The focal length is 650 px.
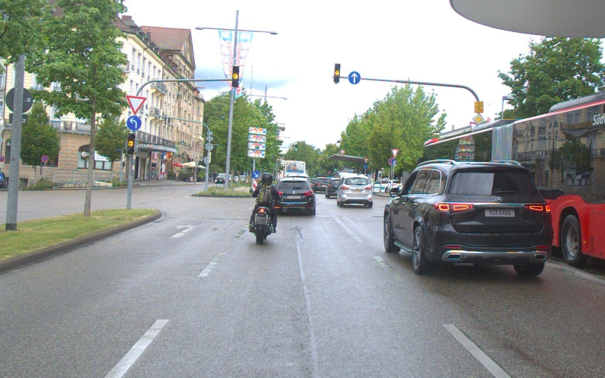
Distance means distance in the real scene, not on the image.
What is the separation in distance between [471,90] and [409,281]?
21799 mm

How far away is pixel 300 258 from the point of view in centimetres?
1249

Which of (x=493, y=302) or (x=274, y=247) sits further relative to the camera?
(x=274, y=247)

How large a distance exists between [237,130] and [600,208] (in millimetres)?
43482

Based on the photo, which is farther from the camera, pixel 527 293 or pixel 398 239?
pixel 398 239

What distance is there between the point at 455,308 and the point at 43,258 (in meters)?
7.40

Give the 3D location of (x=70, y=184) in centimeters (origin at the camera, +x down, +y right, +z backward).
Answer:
(-40, -2149, -6114)

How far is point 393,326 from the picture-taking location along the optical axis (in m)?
6.88

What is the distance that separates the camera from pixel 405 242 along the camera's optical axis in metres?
12.6

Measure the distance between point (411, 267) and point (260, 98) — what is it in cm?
6555

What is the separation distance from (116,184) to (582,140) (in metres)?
55.2

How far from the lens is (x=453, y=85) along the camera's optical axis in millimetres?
29773

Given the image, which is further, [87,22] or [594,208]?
[87,22]

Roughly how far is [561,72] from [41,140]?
45.0 m

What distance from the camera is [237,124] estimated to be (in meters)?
52.9

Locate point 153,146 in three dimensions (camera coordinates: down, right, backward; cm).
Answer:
(-479, -1748, -7706)

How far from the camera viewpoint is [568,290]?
910 cm

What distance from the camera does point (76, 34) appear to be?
20.2 metres

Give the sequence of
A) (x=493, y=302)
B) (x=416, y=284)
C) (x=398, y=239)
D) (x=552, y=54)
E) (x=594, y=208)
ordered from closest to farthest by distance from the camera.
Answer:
1. (x=493, y=302)
2. (x=416, y=284)
3. (x=594, y=208)
4. (x=398, y=239)
5. (x=552, y=54)

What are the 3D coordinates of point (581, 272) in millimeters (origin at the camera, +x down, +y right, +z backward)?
(1325, 4663, -10846)

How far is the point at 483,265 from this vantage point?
9563mm

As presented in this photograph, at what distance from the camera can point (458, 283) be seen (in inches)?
383

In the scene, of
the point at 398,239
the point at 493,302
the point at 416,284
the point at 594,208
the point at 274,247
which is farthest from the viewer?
the point at 274,247
